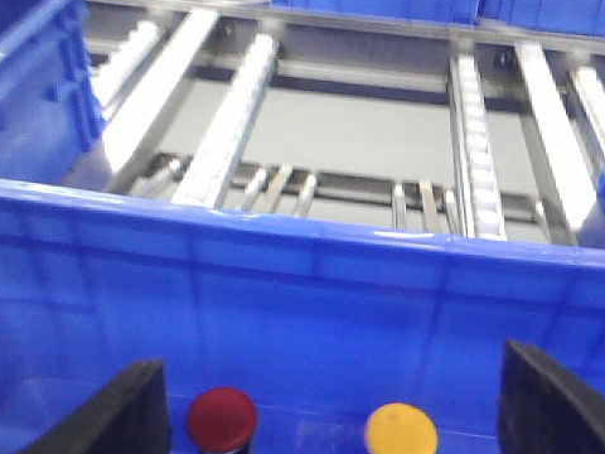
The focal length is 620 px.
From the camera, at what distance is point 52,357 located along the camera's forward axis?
0.422 m

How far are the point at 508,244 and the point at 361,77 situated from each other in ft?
2.273

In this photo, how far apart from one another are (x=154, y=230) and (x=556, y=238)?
0.451m

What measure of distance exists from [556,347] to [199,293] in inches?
8.22

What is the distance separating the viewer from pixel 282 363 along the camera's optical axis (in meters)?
0.396

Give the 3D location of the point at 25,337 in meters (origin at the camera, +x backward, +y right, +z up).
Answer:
(-0.410, -0.179, -0.071)

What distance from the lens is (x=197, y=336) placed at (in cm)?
39.0

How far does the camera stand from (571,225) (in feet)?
1.966

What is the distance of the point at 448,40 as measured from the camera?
3.090ft

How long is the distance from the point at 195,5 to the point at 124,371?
953 mm

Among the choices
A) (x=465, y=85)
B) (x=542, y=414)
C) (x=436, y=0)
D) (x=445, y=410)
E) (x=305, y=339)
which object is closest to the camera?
(x=542, y=414)

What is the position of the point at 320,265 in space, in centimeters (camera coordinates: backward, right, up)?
(-33.7, 1.0, -2.1)

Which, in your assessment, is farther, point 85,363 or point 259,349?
point 85,363

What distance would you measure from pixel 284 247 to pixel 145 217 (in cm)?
7.5

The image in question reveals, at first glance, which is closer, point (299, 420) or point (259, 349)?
point (259, 349)

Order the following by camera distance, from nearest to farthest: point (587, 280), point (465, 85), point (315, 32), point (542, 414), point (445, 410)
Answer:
point (542, 414) < point (587, 280) < point (445, 410) < point (465, 85) < point (315, 32)

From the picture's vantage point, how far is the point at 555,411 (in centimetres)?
9.0

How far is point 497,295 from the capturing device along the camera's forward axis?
336 mm

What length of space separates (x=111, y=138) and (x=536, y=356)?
24.61 inches

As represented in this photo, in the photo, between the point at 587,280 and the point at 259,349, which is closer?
the point at 587,280

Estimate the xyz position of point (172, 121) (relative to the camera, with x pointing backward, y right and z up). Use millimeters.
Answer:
(-777, -162, 130)

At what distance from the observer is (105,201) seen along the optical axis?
33.7 cm

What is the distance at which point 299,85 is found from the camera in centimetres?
98.2
